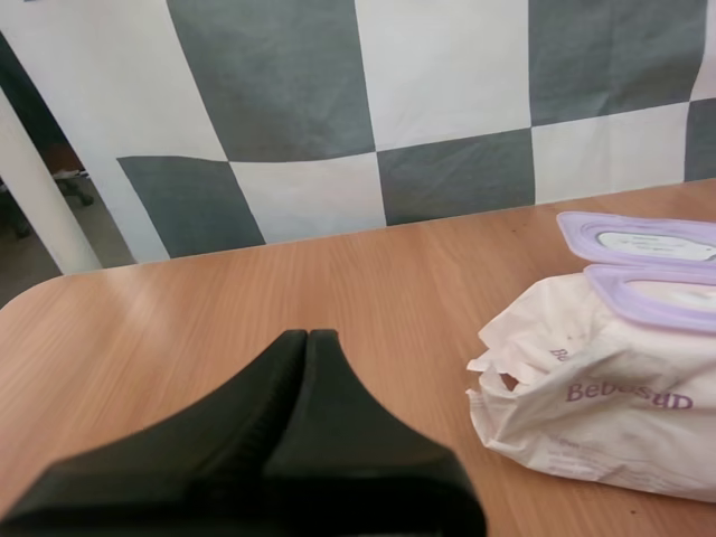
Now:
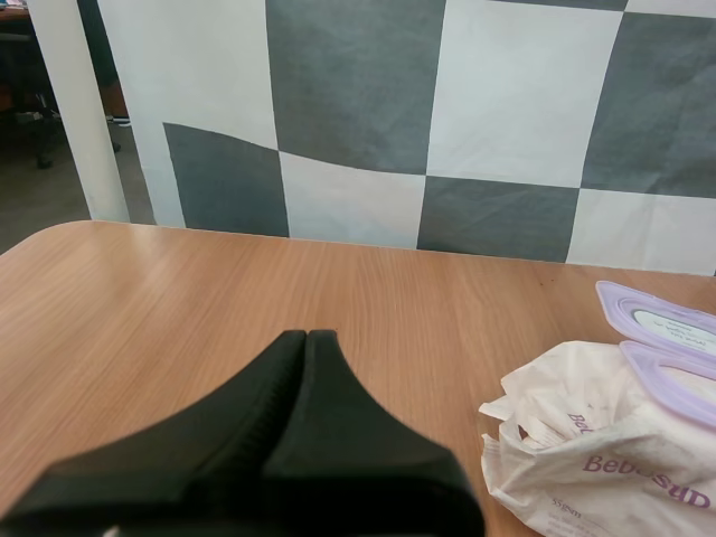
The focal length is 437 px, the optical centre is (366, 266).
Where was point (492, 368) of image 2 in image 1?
[478, 324]
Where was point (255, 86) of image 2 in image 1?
[186, 105]
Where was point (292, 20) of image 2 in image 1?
[204, 30]
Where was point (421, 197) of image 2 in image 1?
[377, 174]
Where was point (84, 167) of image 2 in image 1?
[41, 225]
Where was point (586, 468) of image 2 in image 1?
[569, 398]
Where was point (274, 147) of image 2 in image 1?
[223, 158]
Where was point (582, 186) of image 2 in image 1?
[533, 124]
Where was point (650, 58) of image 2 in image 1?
out of view
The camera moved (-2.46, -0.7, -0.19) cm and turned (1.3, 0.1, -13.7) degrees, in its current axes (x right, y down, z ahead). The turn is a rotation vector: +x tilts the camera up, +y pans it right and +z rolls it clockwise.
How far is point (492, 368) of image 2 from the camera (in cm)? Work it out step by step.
Same point in image 1: (478, 324)
Lens distortion: small
Corrected for the turn = (478, 324) rotated by (-1.3, -0.1, 13.7) degrees = (459, 359)
Shift in x = 459 - 492 = -33 px
Pixels from centre = 459 - 366 = 93 px
Depth = (focal length × move right - pixels from centre × move ahead) / shift = (437 × (-2.46) - 93 × (-0.19)) / (-33) = (-1075.02 - (-17.67)) / (-33) = -1057.35 / (-33) = 32.0 cm
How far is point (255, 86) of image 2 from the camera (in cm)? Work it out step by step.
Same point in image 1: (186, 105)
Lens distortion: small
Corrected for the turn = (186, 105) rotated by (-1.3, -0.1, 13.7) degrees = (228, 78)
Shift in x = 228 - 255 = -27 px
Pixels from centre = 228 - 366 = -138 px
Depth = (focal length × move right - pixels from centre × move ahead) / shift = (437 × (-2.46) - (-138) × (-0.19)) / (-27) = (-1075.02 - 26.22) / (-27) = -1101.24 / (-27) = 40.8 cm
